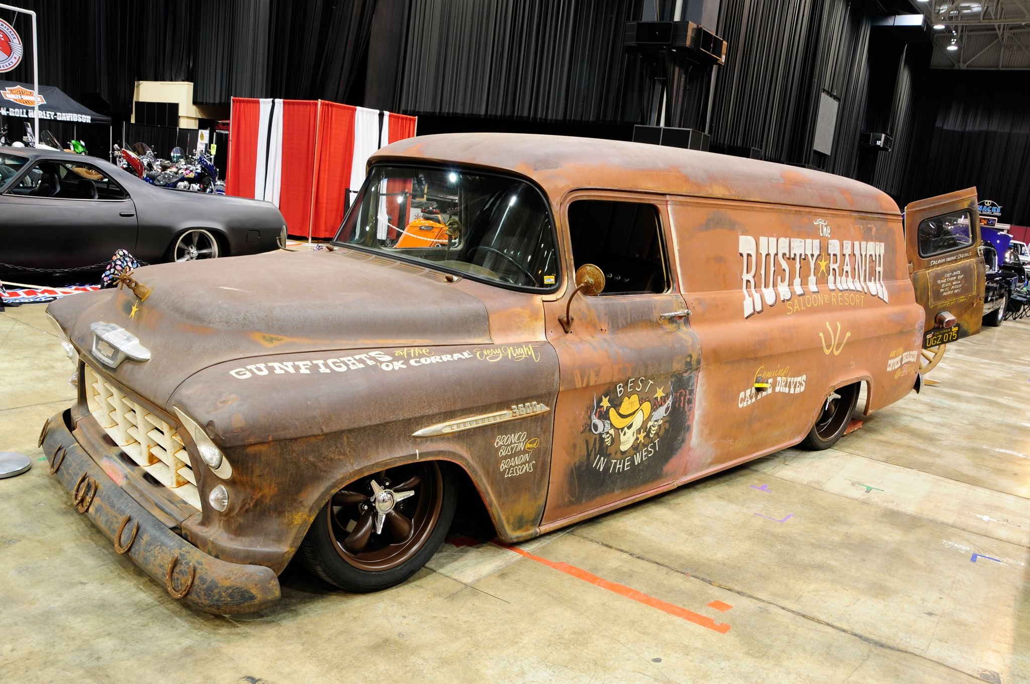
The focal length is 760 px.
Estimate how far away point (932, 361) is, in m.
7.586
